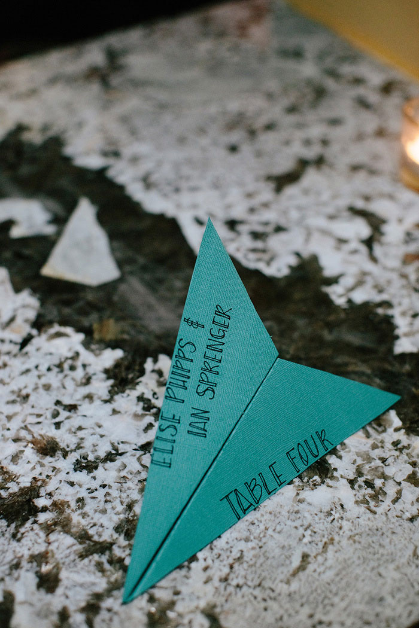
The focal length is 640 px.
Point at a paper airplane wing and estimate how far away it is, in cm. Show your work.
Position in the image: (199, 396)
Edges: (133, 597), (212, 223)
Size in the image = sqrt((212 - 133)**2 + (597 - 223)**2) = 382 px
Real size ~ 12.2 cm
Depth = focal length * real size / size in the image = 640 * 12.2 / 382 = 20.4 cm
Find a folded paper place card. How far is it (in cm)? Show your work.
Position in the image: (230, 421)
Edges: (130, 600), (265, 330)
Size in the image = sqrt((265 - 130)**2 + (600 - 330)**2) = 302 px
Real size ~ 9.7 cm
Depth = focal length * real size / size in the image = 640 * 9.7 / 302 = 20.6 cm
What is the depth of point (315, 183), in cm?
30.4
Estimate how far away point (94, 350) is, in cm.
24.1
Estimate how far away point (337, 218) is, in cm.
28.7
